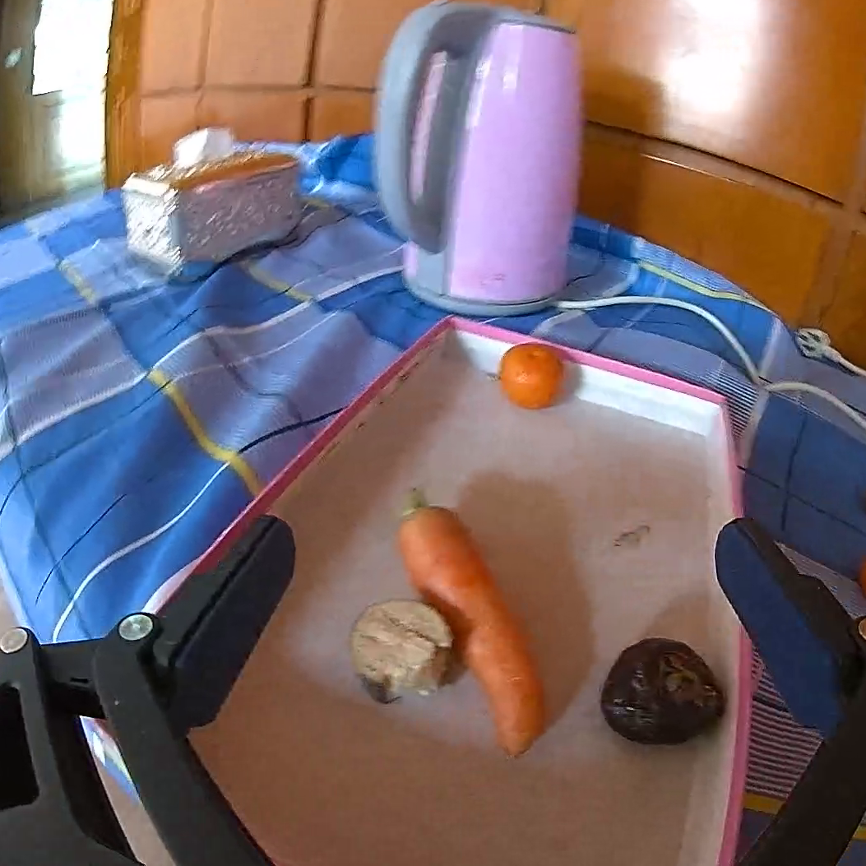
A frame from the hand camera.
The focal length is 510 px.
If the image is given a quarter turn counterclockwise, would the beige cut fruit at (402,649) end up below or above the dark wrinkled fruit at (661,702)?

Below.

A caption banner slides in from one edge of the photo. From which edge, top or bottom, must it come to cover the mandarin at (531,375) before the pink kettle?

Bottom.

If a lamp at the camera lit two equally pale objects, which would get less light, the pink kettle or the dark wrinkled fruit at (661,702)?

The pink kettle.

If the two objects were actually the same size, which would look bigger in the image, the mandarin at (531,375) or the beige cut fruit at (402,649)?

The beige cut fruit.

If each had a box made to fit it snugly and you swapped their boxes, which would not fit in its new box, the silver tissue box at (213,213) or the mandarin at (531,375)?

The silver tissue box.

